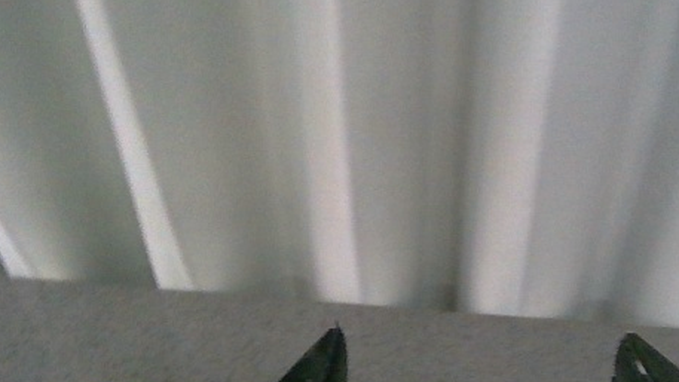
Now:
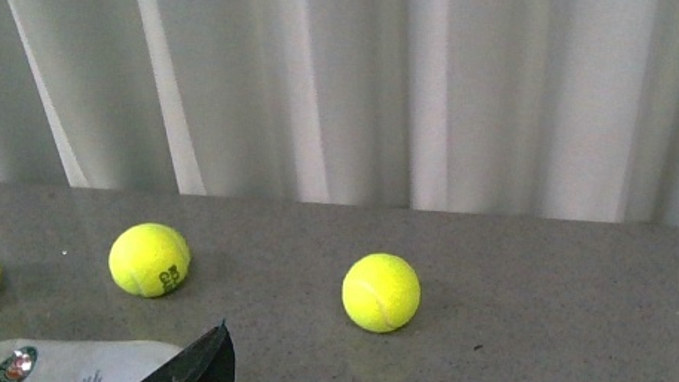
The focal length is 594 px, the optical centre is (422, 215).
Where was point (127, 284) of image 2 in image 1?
out of view
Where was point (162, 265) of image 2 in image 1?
out of view
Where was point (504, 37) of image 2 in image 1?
[617, 99]
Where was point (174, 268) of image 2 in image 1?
out of view
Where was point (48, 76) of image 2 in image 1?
out of view
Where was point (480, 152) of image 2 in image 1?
[568, 244]
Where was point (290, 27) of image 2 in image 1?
[313, 84]
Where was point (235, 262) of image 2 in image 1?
out of view
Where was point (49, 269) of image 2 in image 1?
out of view
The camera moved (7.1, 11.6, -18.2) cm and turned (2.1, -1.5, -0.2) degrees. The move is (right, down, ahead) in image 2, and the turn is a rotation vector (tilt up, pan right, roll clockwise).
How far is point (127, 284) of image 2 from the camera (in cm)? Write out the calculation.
Same point in image 1: out of view, so can't triangulate
Estimated depth ≈ 53.7 cm
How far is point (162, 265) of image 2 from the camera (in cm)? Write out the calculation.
Same point in image 1: out of view, so can't triangulate
Estimated depth ≈ 53.8 cm
